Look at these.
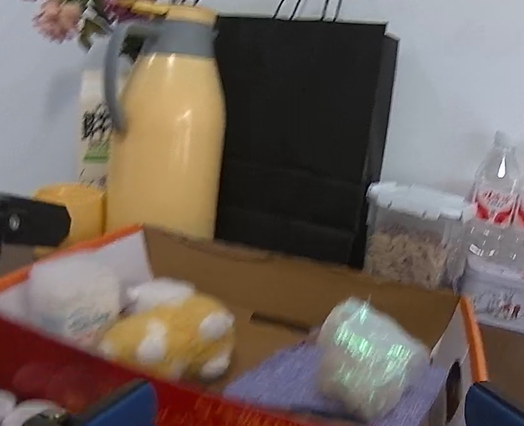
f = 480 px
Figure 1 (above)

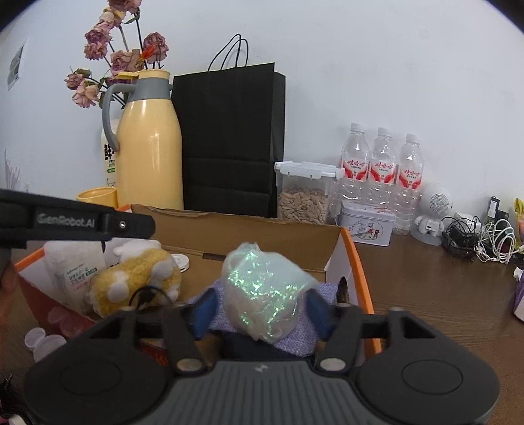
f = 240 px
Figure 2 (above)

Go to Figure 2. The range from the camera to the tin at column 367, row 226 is 0.42 meters.
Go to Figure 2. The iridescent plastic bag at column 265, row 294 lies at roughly 0.12 meters from the camera.
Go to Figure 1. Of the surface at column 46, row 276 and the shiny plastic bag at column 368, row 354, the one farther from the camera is the surface at column 46, row 276.
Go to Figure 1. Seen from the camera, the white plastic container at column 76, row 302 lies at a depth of 0.30 meters.
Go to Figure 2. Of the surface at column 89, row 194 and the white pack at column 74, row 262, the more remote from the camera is the surface at column 89, row 194.
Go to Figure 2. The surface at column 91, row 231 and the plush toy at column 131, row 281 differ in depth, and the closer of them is the surface at column 91, row 231.
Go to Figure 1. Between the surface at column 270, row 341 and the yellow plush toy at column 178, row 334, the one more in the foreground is the yellow plush toy at column 178, row 334.
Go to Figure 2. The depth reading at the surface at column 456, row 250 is 0.40 meters.
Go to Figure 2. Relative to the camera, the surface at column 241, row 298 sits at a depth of 0.12 meters.
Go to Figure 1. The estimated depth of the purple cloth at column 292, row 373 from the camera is 0.31 meters.
